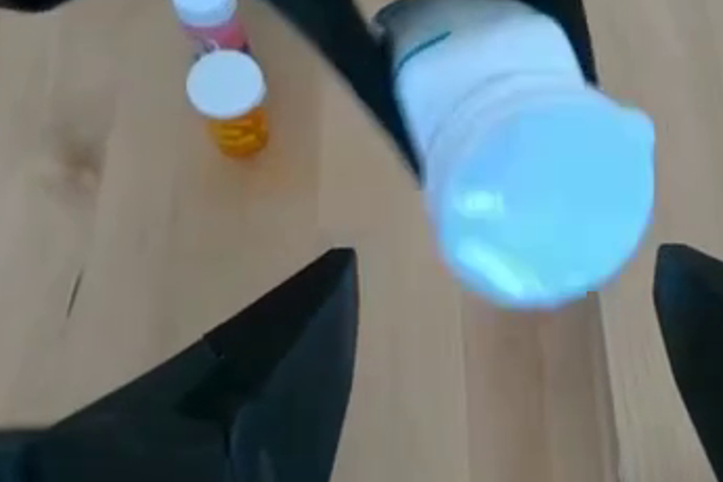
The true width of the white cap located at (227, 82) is 46 millimetres.
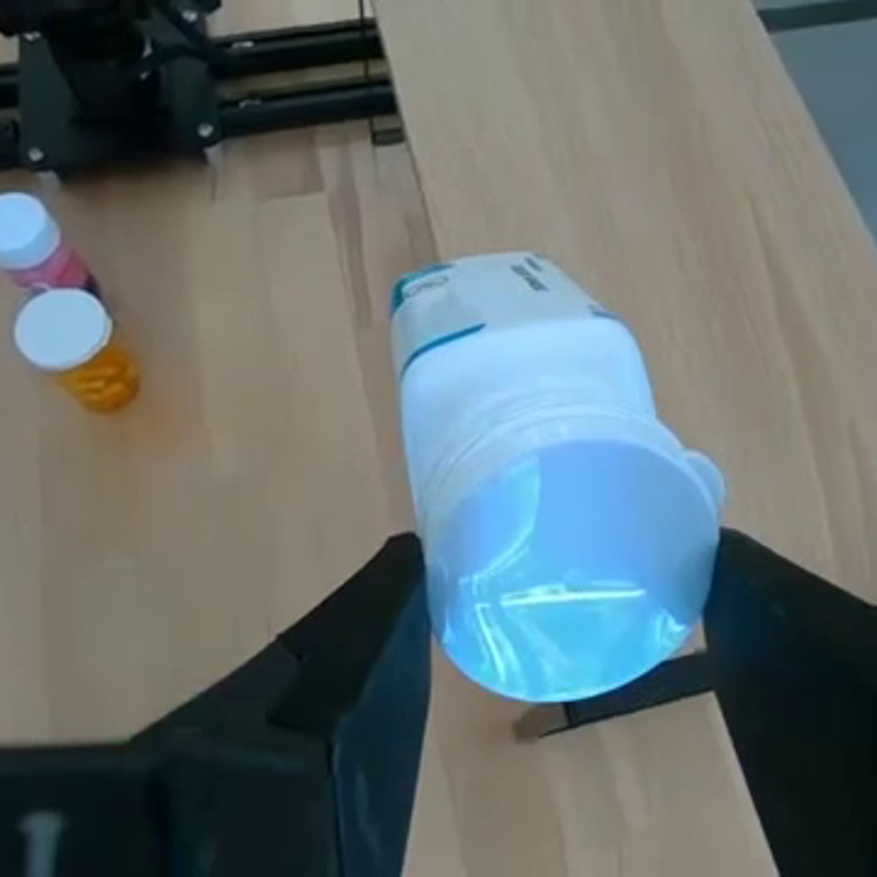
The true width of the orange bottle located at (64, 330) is 41 millimetres.
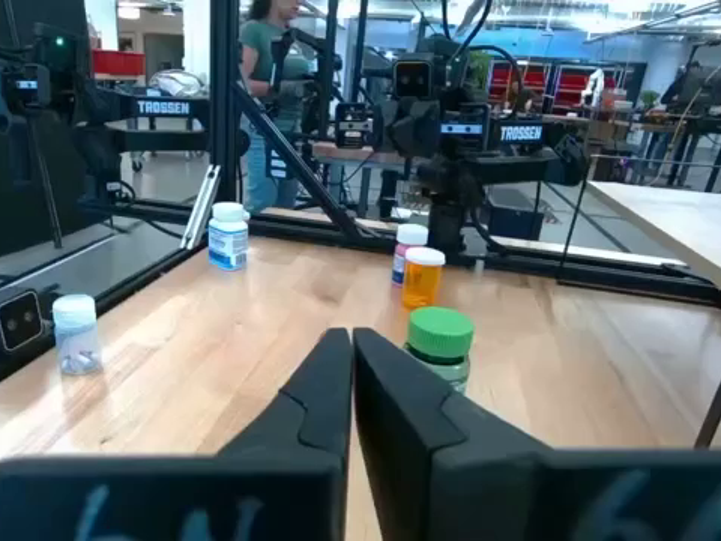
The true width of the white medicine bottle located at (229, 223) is 52 millimetres.
